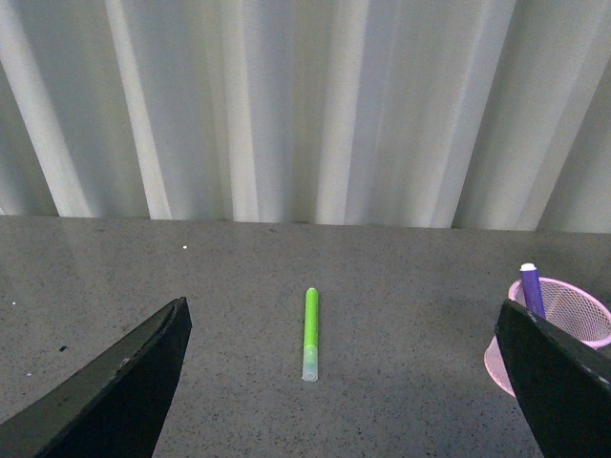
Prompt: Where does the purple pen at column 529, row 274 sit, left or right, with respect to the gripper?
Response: Looks like right.

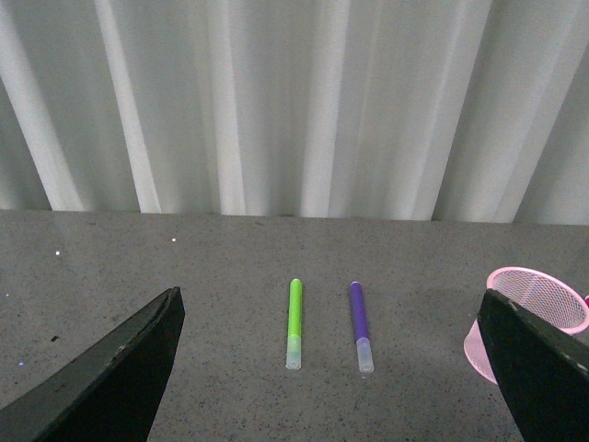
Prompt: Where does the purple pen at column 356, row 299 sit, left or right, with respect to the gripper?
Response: Looks like right.

